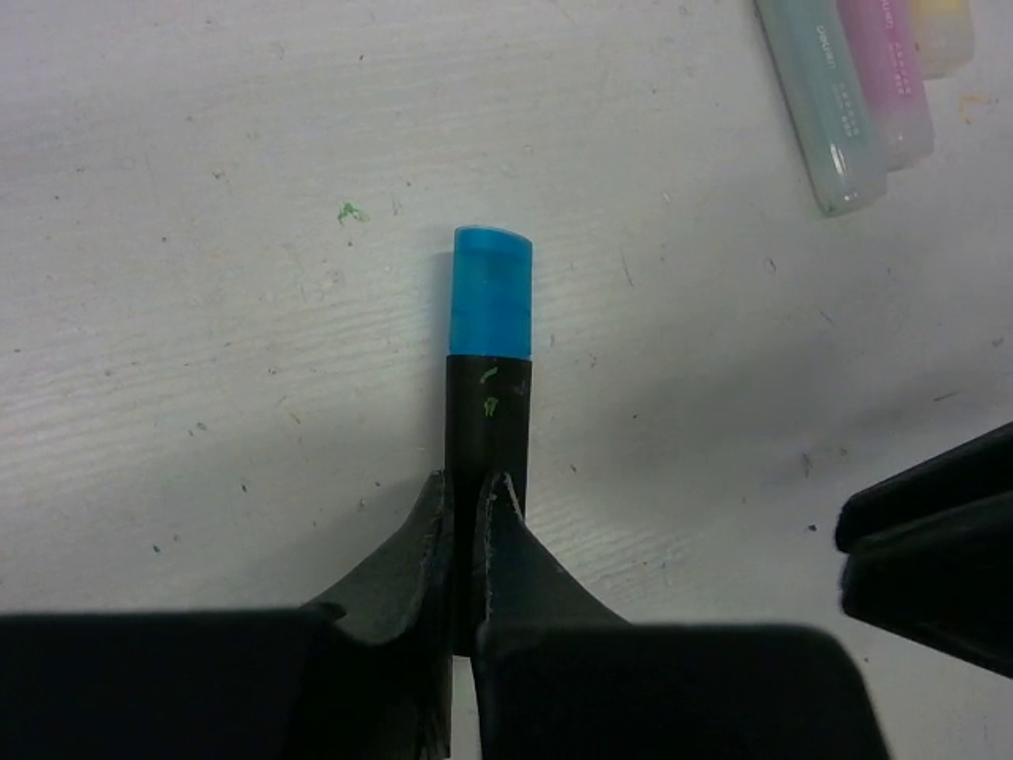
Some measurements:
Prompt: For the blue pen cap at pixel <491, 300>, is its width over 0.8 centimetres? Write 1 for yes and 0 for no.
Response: 1

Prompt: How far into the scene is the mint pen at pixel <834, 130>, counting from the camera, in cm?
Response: 19 centimetres

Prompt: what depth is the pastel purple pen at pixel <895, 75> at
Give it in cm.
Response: 20 centimetres

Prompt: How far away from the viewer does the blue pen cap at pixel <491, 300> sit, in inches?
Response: 6 inches

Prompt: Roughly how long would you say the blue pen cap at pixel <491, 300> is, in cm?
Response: 3 centimetres

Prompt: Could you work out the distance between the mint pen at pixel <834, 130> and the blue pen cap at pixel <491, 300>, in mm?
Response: 129 millimetres

